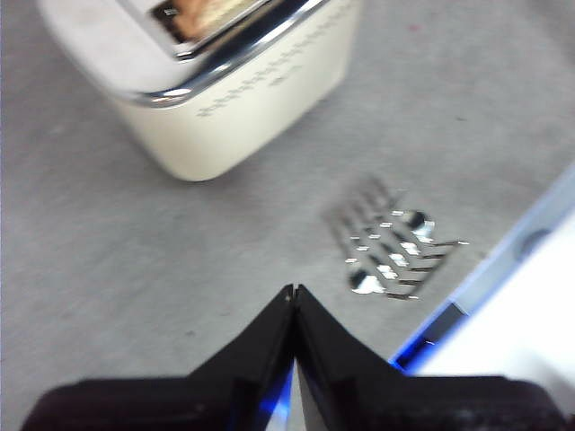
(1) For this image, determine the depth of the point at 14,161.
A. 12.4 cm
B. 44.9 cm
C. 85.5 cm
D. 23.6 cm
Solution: B. 44.9 cm
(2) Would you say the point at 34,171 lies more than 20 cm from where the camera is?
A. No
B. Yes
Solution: B. Yes
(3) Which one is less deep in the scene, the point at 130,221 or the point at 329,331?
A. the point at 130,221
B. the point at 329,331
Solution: B. the point at 329,331
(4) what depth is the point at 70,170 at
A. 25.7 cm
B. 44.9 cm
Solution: B. 44.9 cm
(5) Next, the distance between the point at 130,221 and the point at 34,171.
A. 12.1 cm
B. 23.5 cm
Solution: A. 12.1 cm
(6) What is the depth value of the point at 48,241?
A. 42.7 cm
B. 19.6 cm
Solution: A. 42.7 cm
